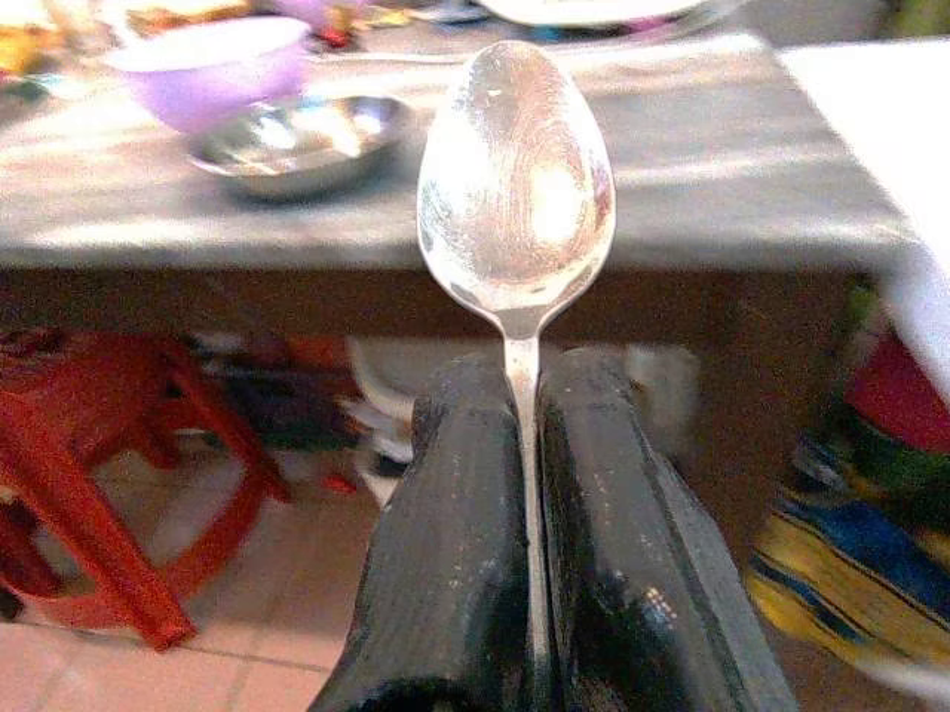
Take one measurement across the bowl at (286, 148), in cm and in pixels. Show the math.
Actual span ≈ 13.2 cm
Edges: (194, 161), (404, 133)
Span in the image = sqrt((404 - 194)^2 + (161 - 133)^2) = 212 px
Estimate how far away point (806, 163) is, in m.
0.326
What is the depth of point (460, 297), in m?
0.119
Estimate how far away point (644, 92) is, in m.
0.454
